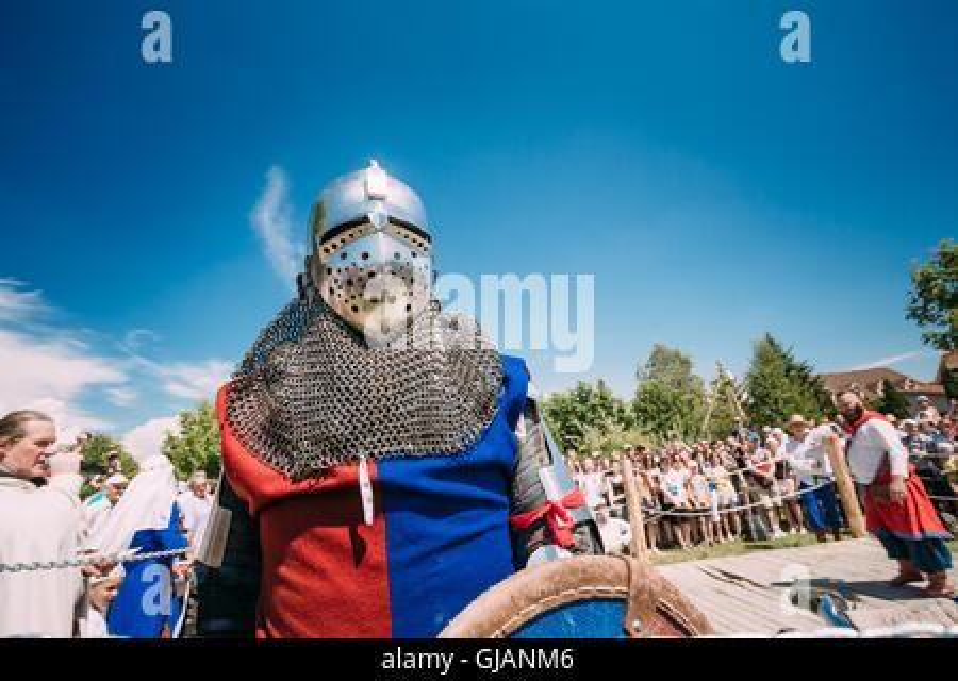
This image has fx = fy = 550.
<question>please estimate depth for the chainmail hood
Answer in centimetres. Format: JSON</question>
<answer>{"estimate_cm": 103}</answer>
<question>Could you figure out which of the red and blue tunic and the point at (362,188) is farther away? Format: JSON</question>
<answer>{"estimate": "point at (362,188)"}</answer>
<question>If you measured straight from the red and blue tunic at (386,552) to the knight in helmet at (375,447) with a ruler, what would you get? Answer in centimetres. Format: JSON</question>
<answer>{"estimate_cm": 17}</answer>
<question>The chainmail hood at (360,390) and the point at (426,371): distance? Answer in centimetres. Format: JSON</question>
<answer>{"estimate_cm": 13}</answer>
